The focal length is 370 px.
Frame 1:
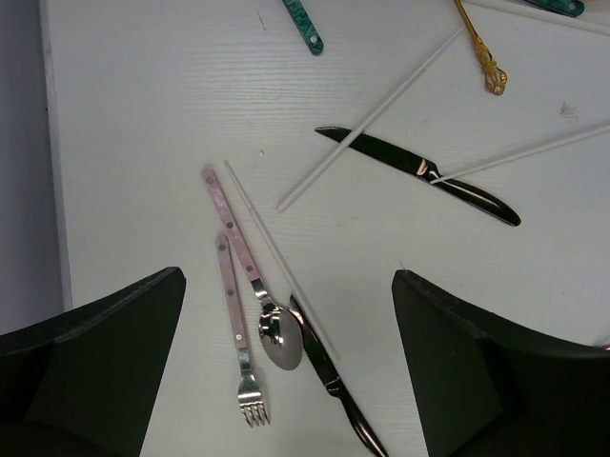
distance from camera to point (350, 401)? The depth is 0.396 m.
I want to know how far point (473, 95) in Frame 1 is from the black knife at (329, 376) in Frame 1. That's roughly 0.310 m.
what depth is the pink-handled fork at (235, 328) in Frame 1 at The depth is 0.379 m.
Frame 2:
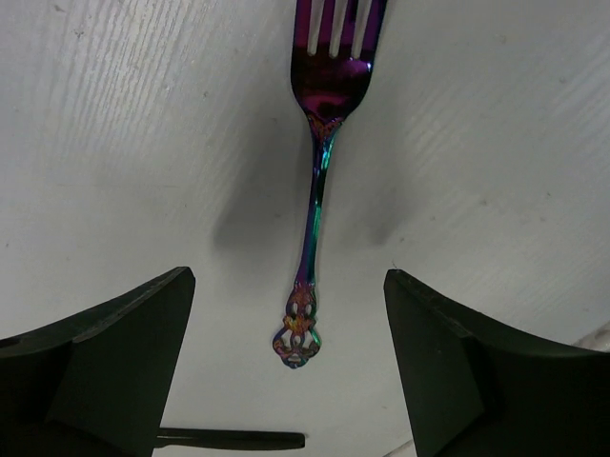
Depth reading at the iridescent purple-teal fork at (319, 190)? 0.146 m from the camera.
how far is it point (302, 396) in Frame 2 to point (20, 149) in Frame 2 About 0.195 m apart.
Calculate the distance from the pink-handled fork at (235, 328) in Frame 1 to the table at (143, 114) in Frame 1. Around 0.226 m.
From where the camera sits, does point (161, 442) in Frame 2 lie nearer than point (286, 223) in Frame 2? no
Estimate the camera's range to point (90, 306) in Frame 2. I'd estimate 0.190 m.
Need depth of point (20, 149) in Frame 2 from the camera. That's 0.141 m.
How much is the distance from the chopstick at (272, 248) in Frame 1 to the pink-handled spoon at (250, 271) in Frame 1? Around 0.031 m.
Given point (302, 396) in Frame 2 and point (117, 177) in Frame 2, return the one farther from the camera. It would be point (302, 396) in Frame 2.
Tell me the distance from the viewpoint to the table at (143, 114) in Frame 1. The depth is 0.345 m.
